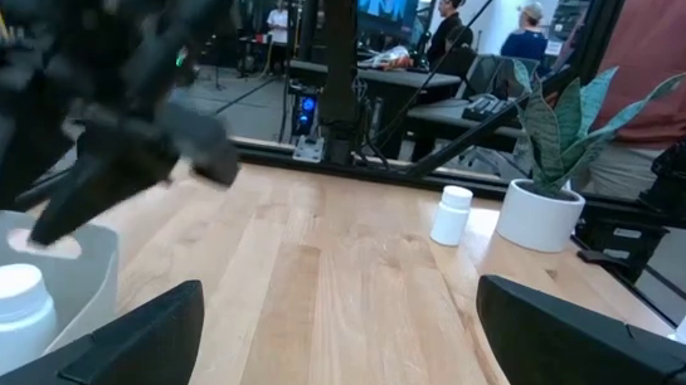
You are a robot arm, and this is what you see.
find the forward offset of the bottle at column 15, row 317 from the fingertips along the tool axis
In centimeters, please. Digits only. 10.3
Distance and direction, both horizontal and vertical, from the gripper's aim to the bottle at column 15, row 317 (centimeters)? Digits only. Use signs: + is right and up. [-17.6, -7.8]
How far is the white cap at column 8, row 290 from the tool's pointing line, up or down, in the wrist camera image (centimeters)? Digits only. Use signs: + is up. -6.4
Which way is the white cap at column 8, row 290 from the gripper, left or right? left
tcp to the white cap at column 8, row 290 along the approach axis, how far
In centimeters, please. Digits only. 11.0
